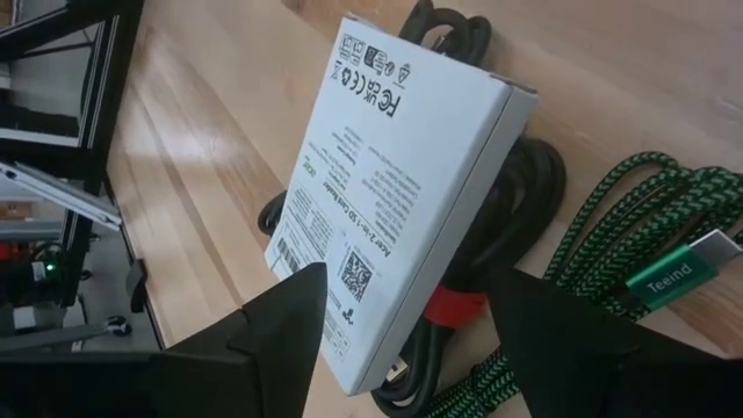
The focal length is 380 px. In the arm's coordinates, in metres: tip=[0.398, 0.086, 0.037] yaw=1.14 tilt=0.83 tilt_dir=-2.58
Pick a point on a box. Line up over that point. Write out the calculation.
Box: at (395, 221)
Spot straight below the gripper: (416, 276)
Error right in the image ≈ -0.006 m
Error up in the image ≈ 0.016 m
Image right, in the arm's axes = (cos(yaw), sin(yaw)) = (cos(1.14), sin(1.14)) = (0.418, 0.909)
Image up, in the arm's axes = (-sin(yaw), cos(yaw)) = (-0.909, 0.418)
Move = error right × image right + error up × image up = -0.006 × (0.418, 0.909) + 0.016 × (-0.909, 0.418) = (-0.017, 0.001) m
Goal = tip + move = (0.398, 0.086) + (-0.017, 0.001) = (0.381, 0.087) m
Distance to move = √((-0.017)² + 0.001²) = 0.017 m
Already lined up (within 0.02 m)? 0.017 < 0.02, so yes
